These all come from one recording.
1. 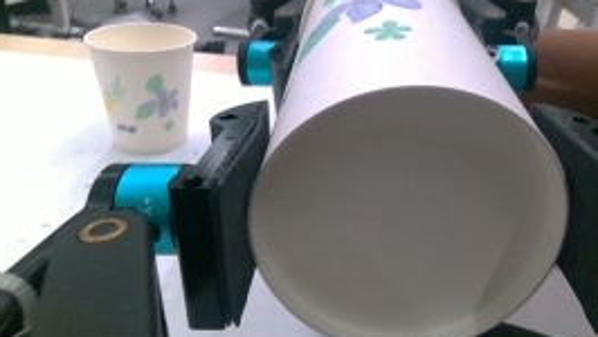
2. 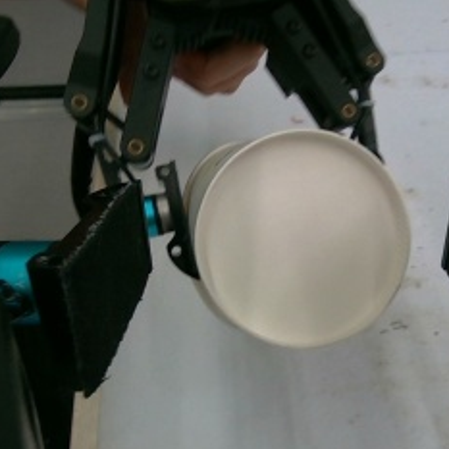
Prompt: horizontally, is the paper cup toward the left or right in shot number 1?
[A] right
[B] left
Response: [B] left

